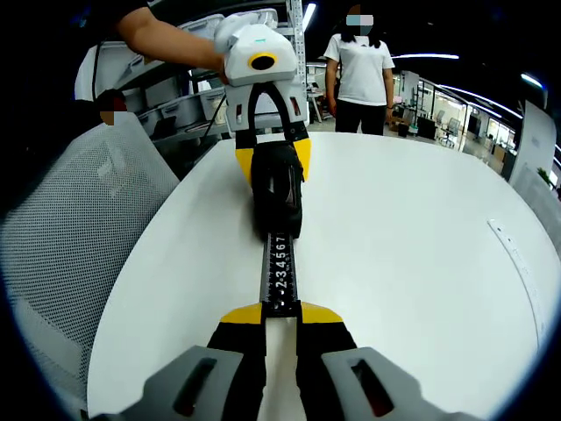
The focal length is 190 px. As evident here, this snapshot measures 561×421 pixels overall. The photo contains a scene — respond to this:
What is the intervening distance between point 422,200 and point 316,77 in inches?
216.96

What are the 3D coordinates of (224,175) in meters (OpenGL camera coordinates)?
(-0.108, 0.074, -0.322)

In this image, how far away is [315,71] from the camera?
4386 mm

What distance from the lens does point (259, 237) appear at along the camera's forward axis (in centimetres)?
20.0

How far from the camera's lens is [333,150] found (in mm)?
396

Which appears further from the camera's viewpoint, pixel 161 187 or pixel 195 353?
pixel 161 187

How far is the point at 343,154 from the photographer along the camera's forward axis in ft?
1.236

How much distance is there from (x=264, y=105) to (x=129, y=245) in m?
1.094

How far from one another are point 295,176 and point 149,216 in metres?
0.267

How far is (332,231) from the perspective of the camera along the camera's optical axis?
7.92 inches

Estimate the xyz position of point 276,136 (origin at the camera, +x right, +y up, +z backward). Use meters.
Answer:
(-0.022, 0.235, -0.510)

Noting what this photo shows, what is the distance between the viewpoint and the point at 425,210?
0.221 meters

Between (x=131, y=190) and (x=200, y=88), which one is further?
(x=200, y=88)

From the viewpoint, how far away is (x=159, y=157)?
0.294 metres

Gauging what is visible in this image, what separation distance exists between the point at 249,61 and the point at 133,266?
26.4cm

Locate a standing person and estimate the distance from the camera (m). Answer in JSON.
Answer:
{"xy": [360, 71], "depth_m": 0.833}

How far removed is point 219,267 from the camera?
0.169 m

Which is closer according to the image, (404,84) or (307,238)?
(307,238)
